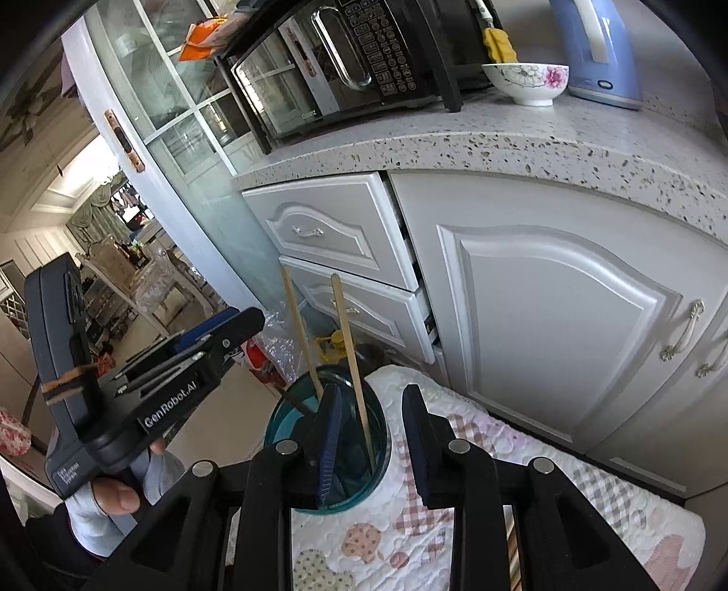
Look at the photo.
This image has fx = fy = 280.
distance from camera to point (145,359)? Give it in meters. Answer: 0.151 m.
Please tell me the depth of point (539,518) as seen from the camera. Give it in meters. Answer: 0.046 m.
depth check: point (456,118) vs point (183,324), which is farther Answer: Point (183,324).
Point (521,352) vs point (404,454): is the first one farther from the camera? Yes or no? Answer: Yes.
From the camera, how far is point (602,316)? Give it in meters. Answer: 0.252 m.
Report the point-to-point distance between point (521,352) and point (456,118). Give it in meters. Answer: 0.371 m.
